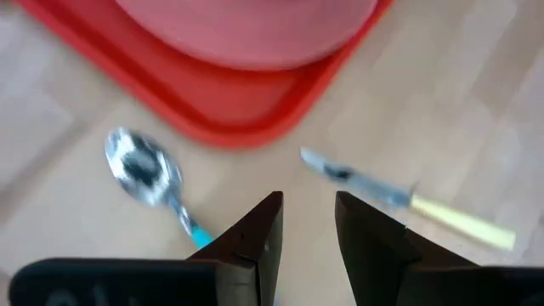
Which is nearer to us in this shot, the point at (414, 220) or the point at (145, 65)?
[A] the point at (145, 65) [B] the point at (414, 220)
A
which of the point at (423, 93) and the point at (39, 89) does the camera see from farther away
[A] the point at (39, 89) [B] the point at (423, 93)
B
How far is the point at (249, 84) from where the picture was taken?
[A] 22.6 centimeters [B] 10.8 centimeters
A
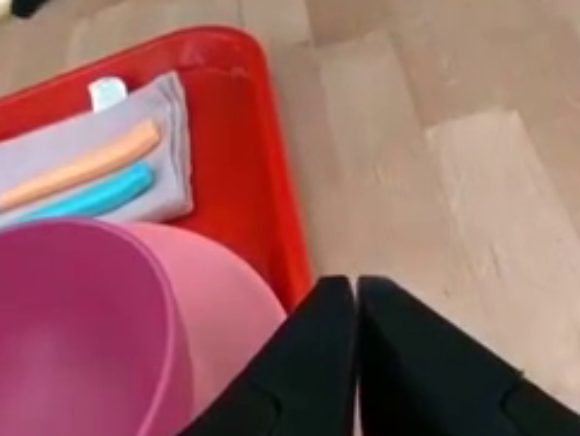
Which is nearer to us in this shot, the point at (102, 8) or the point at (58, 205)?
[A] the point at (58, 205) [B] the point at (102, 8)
A
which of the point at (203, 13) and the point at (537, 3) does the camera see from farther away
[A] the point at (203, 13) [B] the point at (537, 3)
A
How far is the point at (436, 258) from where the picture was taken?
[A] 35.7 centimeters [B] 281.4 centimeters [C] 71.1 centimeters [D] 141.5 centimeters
A
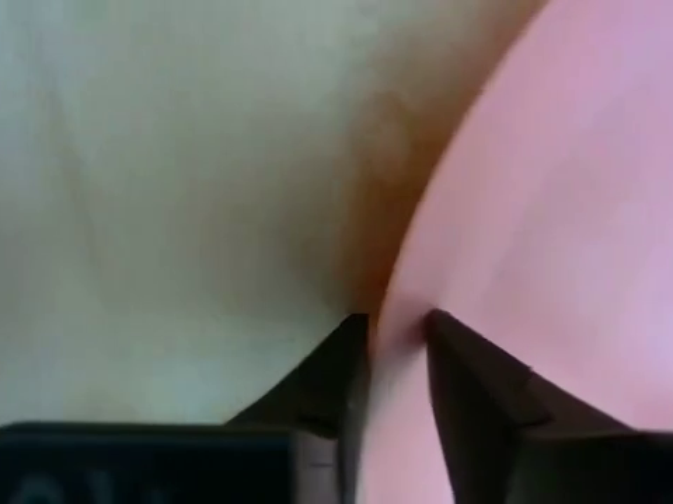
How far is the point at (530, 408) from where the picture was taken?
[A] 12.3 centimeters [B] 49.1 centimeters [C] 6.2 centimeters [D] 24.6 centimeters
C
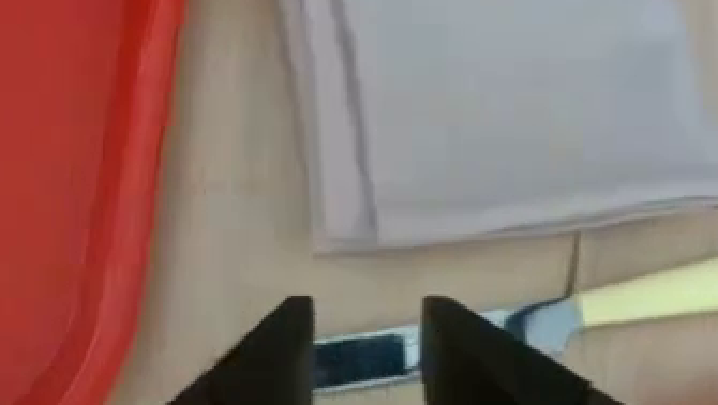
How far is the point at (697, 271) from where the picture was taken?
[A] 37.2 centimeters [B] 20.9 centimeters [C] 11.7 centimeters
B
